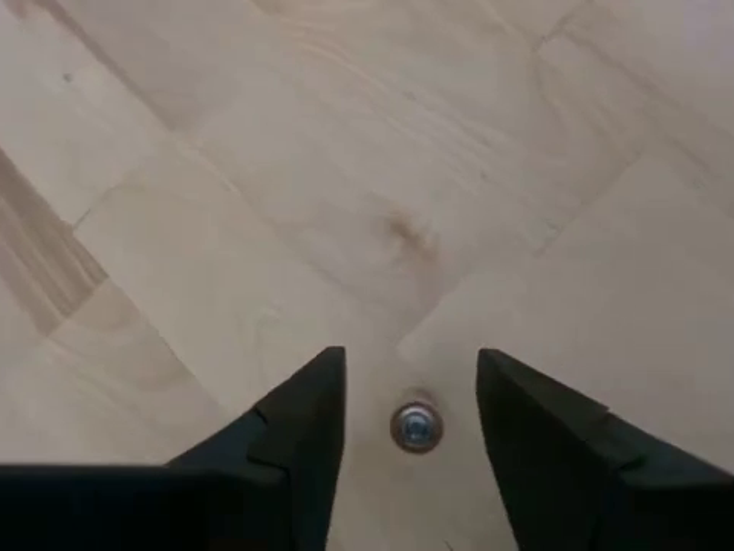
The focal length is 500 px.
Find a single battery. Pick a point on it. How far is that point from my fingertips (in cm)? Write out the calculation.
Where the fingertips would meet: at (416, 362), depth: about 10.9 cm
Single battery: at (412, 424), depth: about 13.2 cm
Ahead = object depth - fingertip depth = 13.2 - 10.9 = 2.3 cm
Right of the fingertips: about 0.1 cm
Down from the fingertips: about 2.1 cm
Straight-line distance = sqrt(ahead^2 + right^2 + down^2) = sqrt(2.3^2 + 0.1^2 + 2.1^2) = 3.1 cm
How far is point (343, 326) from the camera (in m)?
0.140
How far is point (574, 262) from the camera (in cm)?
13.6
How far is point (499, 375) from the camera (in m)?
0.091
